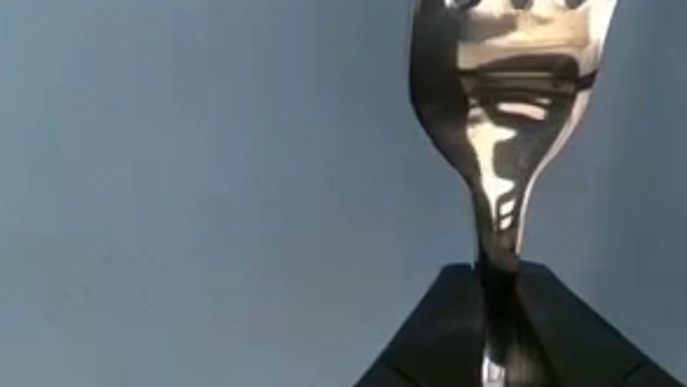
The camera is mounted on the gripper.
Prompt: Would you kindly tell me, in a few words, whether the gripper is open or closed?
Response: Closed, gripping a fork

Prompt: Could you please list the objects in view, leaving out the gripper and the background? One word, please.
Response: Fork

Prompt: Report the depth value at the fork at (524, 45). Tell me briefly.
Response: Roughly 0.102 m.

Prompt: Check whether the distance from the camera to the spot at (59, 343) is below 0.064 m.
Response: no

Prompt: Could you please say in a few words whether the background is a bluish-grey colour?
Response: Yes, it's bluish-grey

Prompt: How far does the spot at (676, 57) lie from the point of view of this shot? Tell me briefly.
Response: Its depth is about 0.131 m.

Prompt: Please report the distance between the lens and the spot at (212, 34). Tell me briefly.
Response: It's 0.120 m away.

